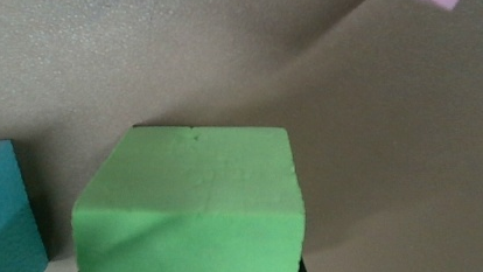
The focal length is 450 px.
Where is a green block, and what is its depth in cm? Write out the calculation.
Pixel: (189, 220)
Endpoints: (77, 256), (300, 256)
Span in the image = 300 - 77 = 223 px
Actual span ≈ 5.8 cm
Distance = focal length * actual span / span in the image = 450 * 5.8 / 223 = 11.7 cm
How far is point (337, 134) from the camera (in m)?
0.168
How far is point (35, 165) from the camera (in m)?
0.178
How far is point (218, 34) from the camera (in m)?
0.158
